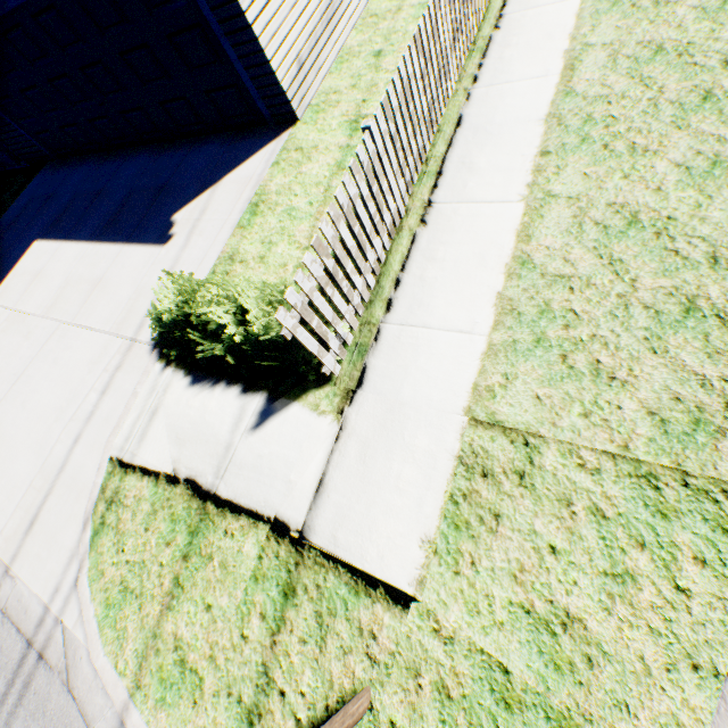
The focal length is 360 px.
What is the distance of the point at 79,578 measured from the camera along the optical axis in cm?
410

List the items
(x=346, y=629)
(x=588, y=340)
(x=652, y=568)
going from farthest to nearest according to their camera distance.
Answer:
(x=588, y=340)
(x=346, y=629)
(x=652, y=568)

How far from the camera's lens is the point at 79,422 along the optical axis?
211 inches

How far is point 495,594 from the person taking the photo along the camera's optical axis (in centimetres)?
270

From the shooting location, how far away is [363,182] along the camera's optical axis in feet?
12.6

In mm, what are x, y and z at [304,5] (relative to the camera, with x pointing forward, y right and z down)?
(6516, -1069, -6424)

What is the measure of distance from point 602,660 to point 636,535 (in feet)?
2.72

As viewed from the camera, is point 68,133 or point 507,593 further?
point 68,133

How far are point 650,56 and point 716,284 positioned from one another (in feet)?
11.0

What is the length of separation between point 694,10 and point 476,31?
2.91 m

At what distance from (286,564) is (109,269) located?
6.79 m

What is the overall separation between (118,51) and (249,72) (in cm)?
291

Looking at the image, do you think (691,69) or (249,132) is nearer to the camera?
(691,69)

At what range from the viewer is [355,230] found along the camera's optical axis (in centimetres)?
386

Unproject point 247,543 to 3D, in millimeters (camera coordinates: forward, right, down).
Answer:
(3564, -1142, 1754)

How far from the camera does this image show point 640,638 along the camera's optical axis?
2.33 meters

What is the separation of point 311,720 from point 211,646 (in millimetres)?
1105

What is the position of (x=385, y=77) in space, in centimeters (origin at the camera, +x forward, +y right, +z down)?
(653, 38, -513)

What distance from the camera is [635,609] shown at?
2400 mm

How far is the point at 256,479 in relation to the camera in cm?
384

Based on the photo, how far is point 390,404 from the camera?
3660 millimetres

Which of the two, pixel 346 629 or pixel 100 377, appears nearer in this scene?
pixel 346 629

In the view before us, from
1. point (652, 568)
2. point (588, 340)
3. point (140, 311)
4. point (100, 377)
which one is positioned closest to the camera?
point (652, 568)
